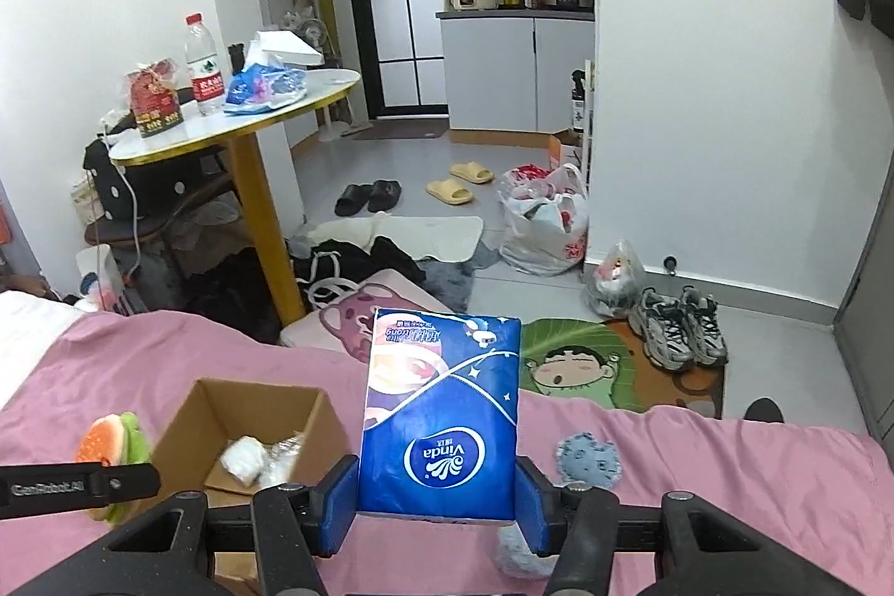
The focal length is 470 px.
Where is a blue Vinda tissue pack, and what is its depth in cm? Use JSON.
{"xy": [438, 453], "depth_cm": 13.2}
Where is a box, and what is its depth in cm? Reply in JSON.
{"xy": [218, 413], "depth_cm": 47.8}
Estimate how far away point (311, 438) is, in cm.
39.6
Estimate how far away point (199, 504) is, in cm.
8.5
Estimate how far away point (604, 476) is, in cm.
41.0
